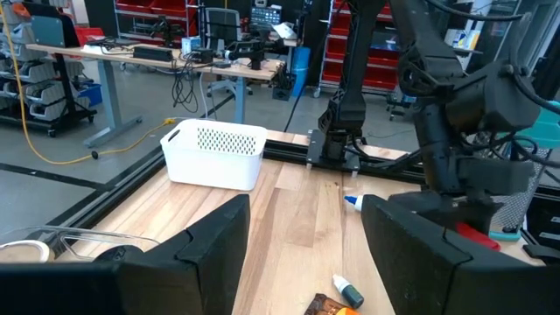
Determine the physical width of the basket at [219, 162]. (in centimetres)
approximately 18.6 centimetres
How far away does the basket at [219, 162] sit from the point where this was shot? (in centimetres)
approximately 53.1 centimetres
